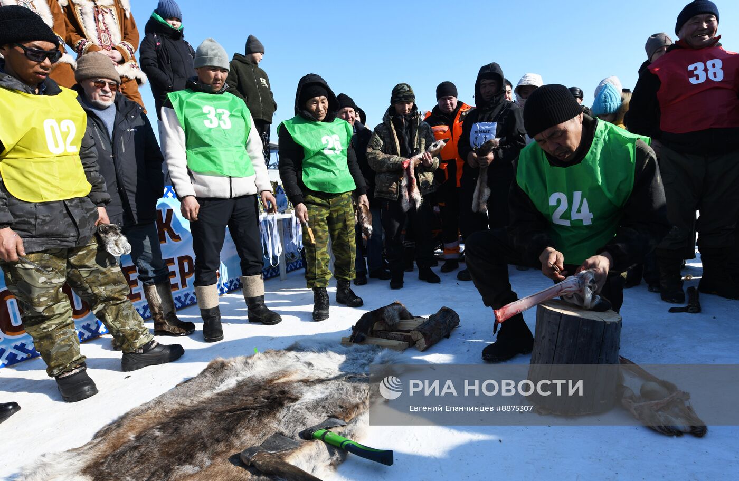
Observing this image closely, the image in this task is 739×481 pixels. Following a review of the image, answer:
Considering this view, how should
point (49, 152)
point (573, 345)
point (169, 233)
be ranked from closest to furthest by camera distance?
point (573, 345)
point (49, 152)
point (169, 233)

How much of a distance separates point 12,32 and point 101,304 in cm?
168

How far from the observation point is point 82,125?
265cm

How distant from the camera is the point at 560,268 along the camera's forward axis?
231 centimetres

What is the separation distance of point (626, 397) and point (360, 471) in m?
1.40

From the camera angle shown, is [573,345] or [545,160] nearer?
[573,345]

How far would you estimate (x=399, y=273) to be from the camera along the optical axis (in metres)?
4.89

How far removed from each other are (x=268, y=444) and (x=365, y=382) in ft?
2.47

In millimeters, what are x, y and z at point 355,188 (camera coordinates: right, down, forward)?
(-144, -535, 4258)

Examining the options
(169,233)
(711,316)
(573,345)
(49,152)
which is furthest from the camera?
(169,233)

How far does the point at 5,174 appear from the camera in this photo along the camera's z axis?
2.33m

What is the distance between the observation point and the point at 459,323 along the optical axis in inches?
137

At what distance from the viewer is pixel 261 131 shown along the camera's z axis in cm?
574

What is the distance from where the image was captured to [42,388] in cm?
277

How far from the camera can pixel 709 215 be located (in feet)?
12.3

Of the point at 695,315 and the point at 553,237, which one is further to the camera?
the point at 695,315

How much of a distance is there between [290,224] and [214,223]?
2.47 m

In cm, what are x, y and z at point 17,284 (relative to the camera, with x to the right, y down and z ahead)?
(-206, 25, 242)

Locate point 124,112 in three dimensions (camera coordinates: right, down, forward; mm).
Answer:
(-1991, -1046, 3367)

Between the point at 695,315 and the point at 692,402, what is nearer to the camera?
the point at 692,402

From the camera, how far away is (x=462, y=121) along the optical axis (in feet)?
18.3

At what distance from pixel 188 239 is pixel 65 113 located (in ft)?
7.02

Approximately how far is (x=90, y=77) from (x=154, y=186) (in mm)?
923
